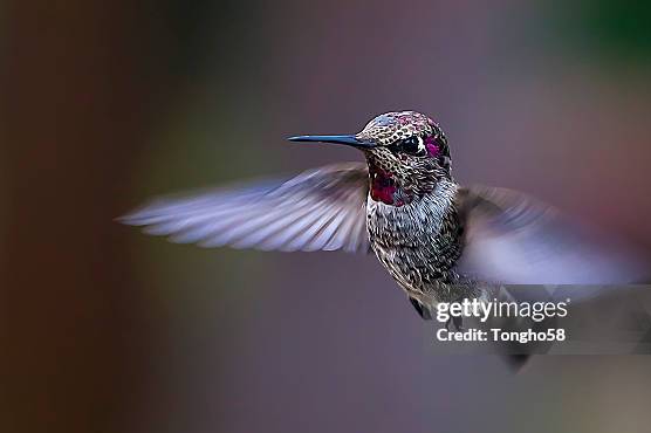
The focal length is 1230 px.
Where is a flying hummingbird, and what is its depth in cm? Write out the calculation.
Location: (401, 219)
Edge pixels: (120, 219), (639, 256)
Size in pixels = √((639 - 120)² + (256 - 219)²) = 520 px
Actual size ≈ 10.5 cm
Depth = focal length × actual size / size in pixels = 1230 × 10.5 / 520 = 24.8 cm
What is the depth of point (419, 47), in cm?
37.1
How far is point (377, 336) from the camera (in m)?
0.38
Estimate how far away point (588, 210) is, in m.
0.36
